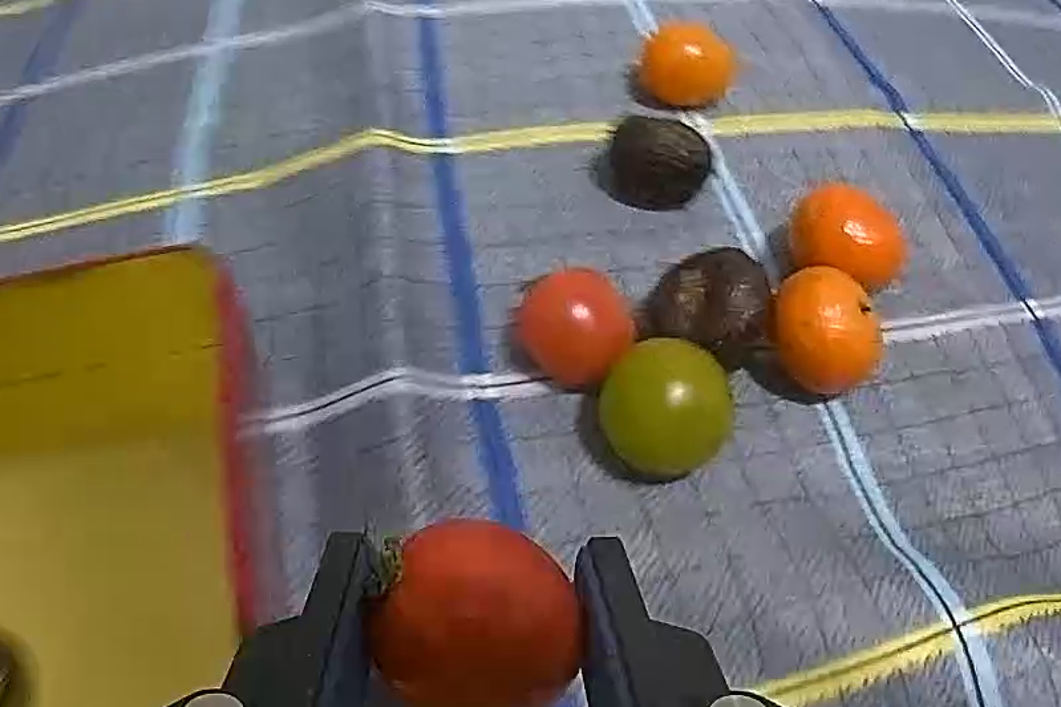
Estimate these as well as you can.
[request] Pulled directly away from the camera, would the green tomato @ <664, 405> lead the way ahead of the red tomato @ <476, 617>?
A: yes B: no
[reply] A: yes
[request] Suppose we store range-from-camera for the red tomato @ <476, 617> and the green tomato @ <664, 405>. Which gets the maximum of the two ranges, the green tomato @ <664, 405> or the red tomato @ <476, 617>?
A: the red tomato B: the green tomato
[reply] B: the green tomato
[request] Which of the two gets the larger horizontal pixel coordinate, the green tomato @ <664, 405> or the red tomato @ <476, 617>?
A: the green tomato B: the red tomato
[reply] A: the green tomato
[request] To tow the gold toffee tin @ <68, 509> toward the nearer side edge of the picture, do you pull it left?
A: yes B: no
[reply] A: yes
[request] If this image were a map with north pointing up, which of the green tomato @ <664, 405> or the red tomato @ <476, 617> would lie further north?
A: the green tomato B: the red tomato
[reply] A: the green tomato
